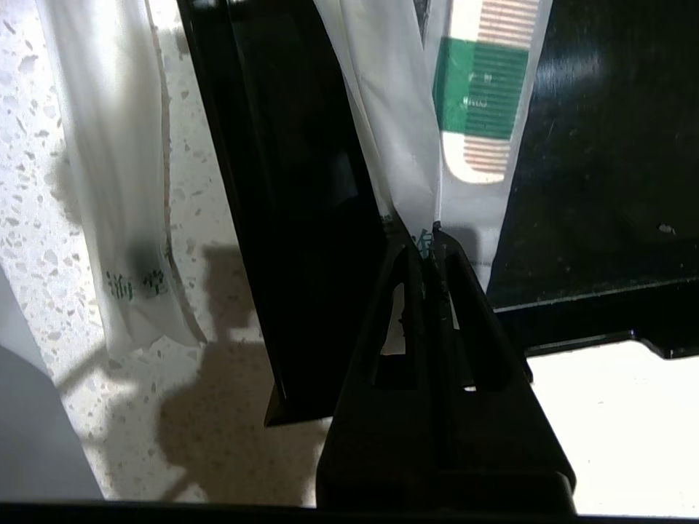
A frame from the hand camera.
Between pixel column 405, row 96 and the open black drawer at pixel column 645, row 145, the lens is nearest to pixel column 405, row 96.
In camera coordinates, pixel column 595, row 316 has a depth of 16.9 centimeters.
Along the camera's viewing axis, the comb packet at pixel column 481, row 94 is 15.2 centimeters out.
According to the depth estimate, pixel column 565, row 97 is 15.6 centimeters from the camera.
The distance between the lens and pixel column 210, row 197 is 18.1 centimeters.
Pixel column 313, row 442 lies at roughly 21.1 centimeters from the camera.
